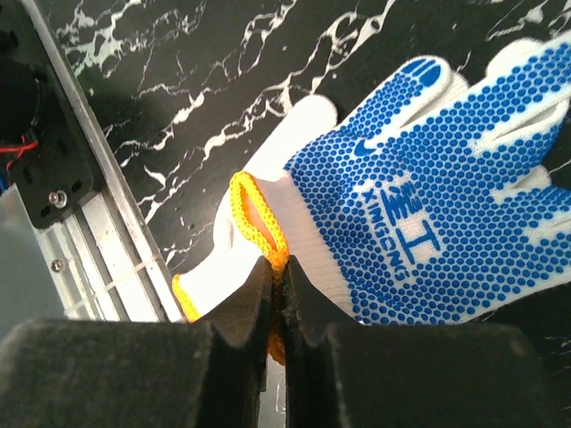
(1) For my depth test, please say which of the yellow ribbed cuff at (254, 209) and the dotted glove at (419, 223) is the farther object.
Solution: The dotted glove
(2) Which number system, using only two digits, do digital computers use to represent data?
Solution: The binary system
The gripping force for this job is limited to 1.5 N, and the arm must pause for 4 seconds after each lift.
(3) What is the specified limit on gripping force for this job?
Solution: 1.5 N
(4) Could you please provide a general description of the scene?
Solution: A white work glove with blue dots and a yellow-orange edge on its cuff lies on a black surface with white veining. The dark jaws of a gripper are at the cuff's edge. Part of a metal and black object, with a red wire visible, appears on the left.
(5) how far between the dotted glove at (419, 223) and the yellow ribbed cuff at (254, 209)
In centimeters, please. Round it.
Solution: Approx. 9cm
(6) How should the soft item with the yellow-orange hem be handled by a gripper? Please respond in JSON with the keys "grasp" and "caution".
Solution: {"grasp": "Pinch the fabric firmly at the hem and lift slowly.", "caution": "Allow for the material folding and hanging loosely, and keep it from catching on nearby objects."}
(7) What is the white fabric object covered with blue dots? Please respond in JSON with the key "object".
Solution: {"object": "work glove"}
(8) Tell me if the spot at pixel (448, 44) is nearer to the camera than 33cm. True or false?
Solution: True
